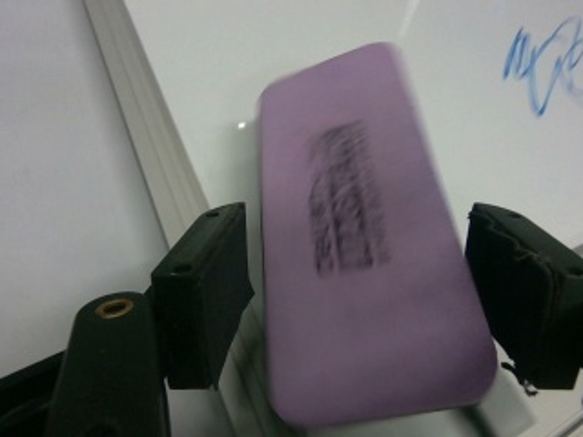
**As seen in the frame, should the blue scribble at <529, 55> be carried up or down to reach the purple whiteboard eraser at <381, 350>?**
down

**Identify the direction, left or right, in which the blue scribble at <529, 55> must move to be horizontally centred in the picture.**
left

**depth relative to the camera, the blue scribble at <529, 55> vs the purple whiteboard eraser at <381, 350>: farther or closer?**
farther

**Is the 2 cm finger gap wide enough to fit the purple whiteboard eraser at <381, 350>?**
no

